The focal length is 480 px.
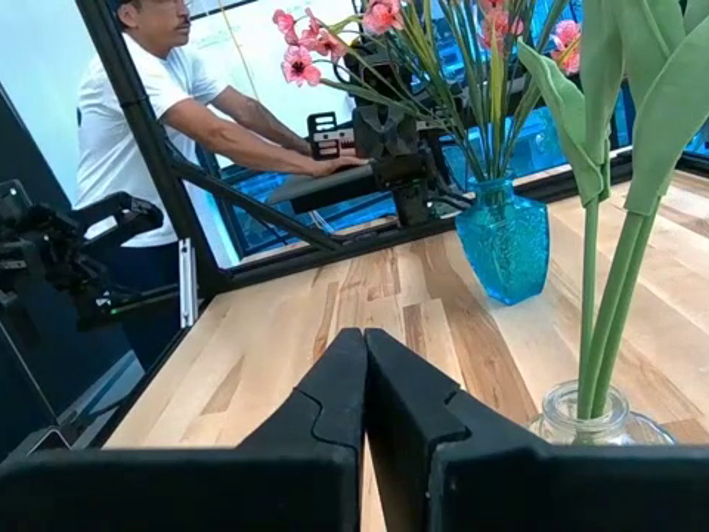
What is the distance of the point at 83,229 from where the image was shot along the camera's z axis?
0.834 metres

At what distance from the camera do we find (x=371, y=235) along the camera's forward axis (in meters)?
0.787

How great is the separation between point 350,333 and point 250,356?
0.475 m

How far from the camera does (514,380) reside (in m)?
0.383

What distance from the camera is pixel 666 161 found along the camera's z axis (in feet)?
0.493

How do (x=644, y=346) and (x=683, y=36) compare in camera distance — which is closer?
(x=683, y=36)

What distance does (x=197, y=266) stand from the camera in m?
0.787

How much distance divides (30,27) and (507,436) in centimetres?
341.4

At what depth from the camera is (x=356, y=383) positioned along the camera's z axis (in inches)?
3.06

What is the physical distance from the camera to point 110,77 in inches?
26.80

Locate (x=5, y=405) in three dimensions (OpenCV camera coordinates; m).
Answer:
(-1.548, 0.619, 2.013)

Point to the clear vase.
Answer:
(594, 426)

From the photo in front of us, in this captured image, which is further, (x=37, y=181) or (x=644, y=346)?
(x=37, y=181)

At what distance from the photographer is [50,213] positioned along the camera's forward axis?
0.761 metres

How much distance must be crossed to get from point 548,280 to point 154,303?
643 mm

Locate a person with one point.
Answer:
[175, 111]

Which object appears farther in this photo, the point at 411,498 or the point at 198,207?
the point at 198,207

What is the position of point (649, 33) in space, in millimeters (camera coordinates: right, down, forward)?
(89, -71, 151)

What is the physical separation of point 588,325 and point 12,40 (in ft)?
10.997
